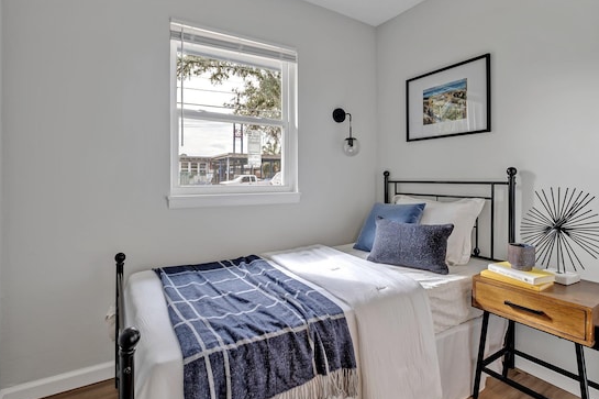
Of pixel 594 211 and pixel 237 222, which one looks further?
pixel 237 222

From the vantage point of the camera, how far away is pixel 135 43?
215 centimetres

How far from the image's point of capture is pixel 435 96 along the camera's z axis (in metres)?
2.63

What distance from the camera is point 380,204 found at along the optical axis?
2.78 metres

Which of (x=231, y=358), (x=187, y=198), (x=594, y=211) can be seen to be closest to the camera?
(x=231, y=358)

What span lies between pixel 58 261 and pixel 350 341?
170 centimetres

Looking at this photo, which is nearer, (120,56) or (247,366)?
(247,366)

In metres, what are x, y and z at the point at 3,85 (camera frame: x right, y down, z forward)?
(-1.56, -0.60, 1.85)

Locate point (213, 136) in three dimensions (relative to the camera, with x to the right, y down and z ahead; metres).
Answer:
(-0.62, -0.46, 2.51)

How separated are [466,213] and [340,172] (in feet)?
3.66

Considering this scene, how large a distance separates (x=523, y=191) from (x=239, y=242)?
193 centimetres

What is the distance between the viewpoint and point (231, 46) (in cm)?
248

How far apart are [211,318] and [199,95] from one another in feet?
5.34

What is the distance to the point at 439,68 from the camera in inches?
103

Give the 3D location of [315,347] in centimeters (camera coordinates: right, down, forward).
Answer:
(7, 59, 138)

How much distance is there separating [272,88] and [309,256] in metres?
1.36

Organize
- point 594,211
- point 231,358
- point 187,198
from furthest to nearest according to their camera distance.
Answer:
point 187,198
point 594,211
point 231,358

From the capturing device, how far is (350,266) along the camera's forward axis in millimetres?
2087

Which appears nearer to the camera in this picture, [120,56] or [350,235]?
[120,56]

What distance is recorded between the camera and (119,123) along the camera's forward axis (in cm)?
213

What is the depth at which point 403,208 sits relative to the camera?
2.52m

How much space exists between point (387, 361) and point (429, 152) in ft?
5.75

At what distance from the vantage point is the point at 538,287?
5.31ft
